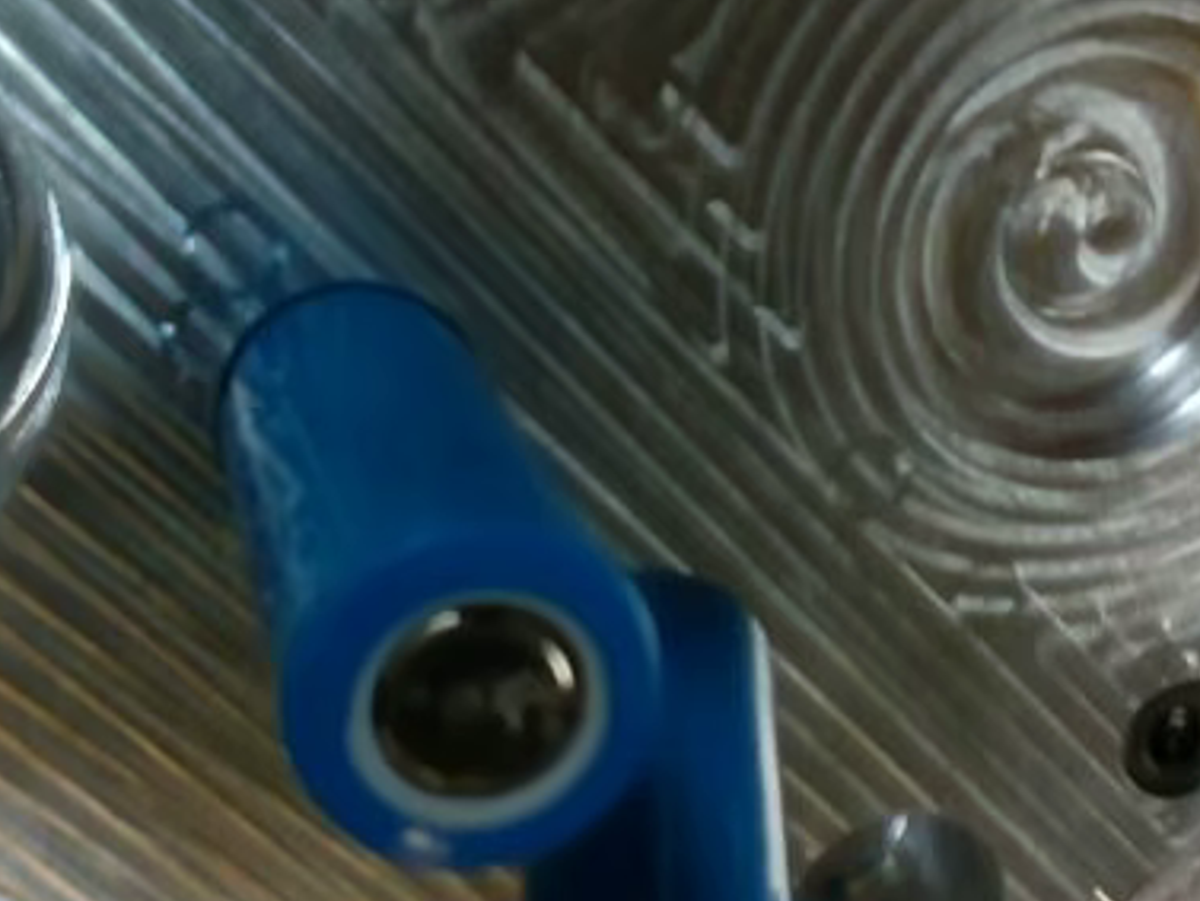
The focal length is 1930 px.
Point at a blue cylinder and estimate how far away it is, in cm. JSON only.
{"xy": [466, 647], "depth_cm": 9.2}
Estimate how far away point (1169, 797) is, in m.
0.159
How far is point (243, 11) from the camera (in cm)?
11.7
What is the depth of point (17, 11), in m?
0.114
